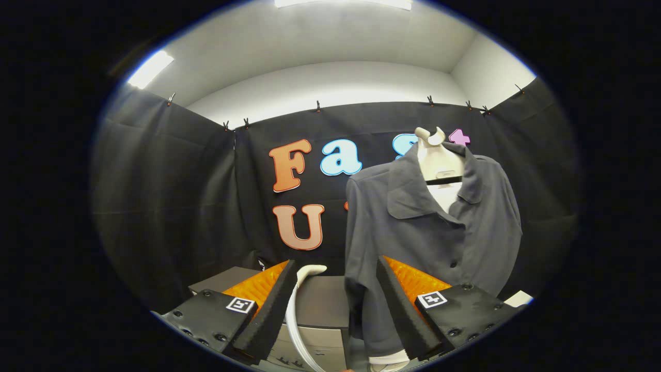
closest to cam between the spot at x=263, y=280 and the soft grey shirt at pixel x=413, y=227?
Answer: spot at x=263, y=280
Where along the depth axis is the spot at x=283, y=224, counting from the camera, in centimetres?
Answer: 102.0
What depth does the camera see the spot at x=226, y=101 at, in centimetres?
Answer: 122.2
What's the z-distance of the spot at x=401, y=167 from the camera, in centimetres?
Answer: 32.1
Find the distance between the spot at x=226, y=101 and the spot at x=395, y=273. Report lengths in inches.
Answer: 78.0
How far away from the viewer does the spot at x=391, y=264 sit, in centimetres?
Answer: 11.6
